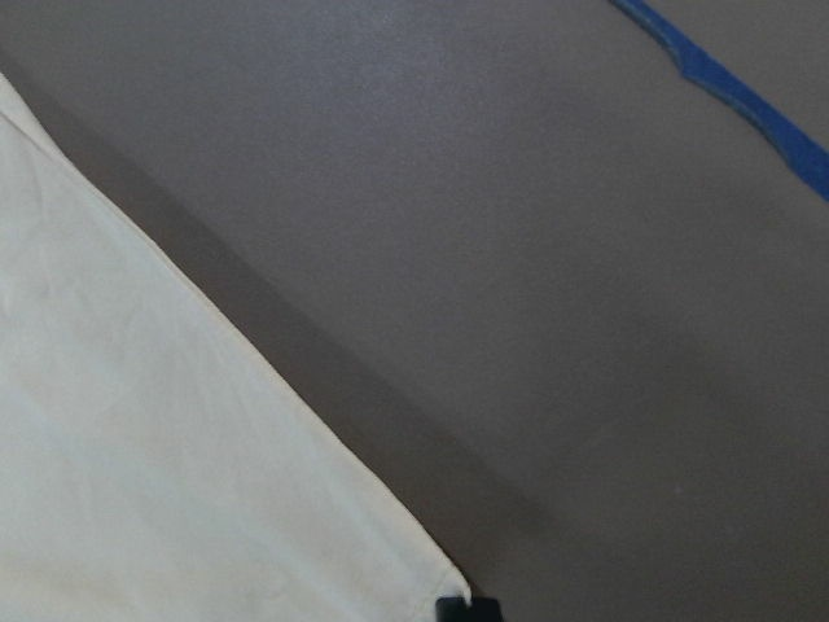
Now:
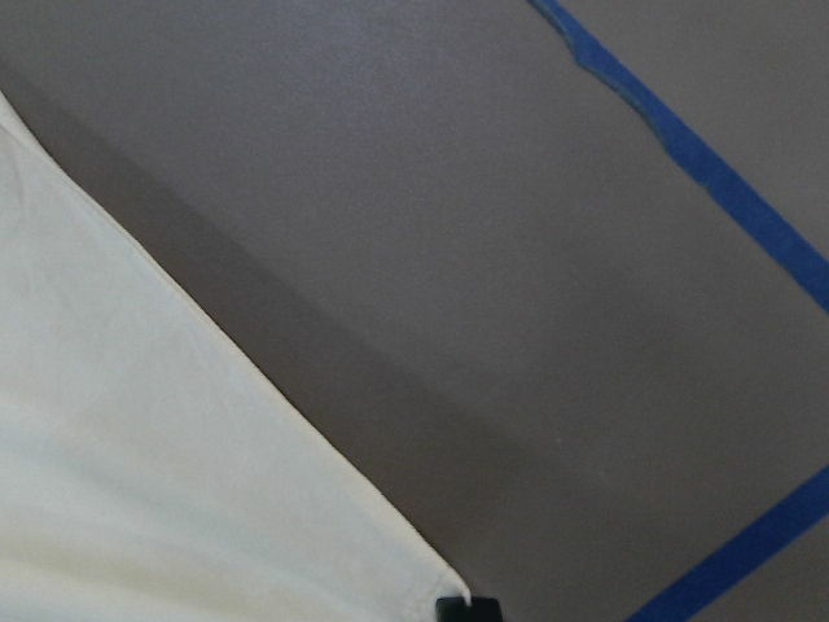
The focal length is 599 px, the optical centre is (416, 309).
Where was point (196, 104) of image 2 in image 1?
[268, 131]
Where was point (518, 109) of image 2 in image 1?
[617, 128]
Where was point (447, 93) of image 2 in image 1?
[537, 113]
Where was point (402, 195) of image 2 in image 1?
[490, 221]
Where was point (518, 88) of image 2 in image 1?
[616, 106]
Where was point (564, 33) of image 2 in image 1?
[664, 46]
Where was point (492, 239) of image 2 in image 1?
[592, 266]
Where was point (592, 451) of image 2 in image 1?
[716, 503]
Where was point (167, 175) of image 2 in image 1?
[238, 205]
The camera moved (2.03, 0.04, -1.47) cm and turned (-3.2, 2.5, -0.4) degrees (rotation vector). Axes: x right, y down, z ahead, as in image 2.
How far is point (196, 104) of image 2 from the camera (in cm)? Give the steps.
Match in image 1: (268, 131)
Lens distortion: small
Without the rotation = (268, 131) rotated by (3.2, -2.5, 0.4) degrees = (238, 90)
Parallax in x = 238 - 196 = 42 px
Pixels from centre = 238 - 416 = -178 px
Depth = (focal length * move right - pixels from centre * move ahead) / parallax = (599 * 2.03 - (-178) * (-1.47)) / 42 = (1215.97 - 261.66) / 42 = 954.31 / 42 = 22.7 cm
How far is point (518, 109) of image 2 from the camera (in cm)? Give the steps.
Match in image 1: (617, 128)
Lens distortion: small
Without the rotation = (617, 128) rotated by (3.2, -2.5, 0.4) degrees = (593, 95)
Parallax in x = 593 - 518 = 75 px
Pixels from centre = 593 - 416 = 177 px
Depth = (focal length * move right - pixels from centre * move ahead) / parallax = (599 * 2.03 - 177 * (-1.47)) / 75 = (1215.97 - (-260.19)) / 75 = 1476.16 / 75 = 19.7 cm
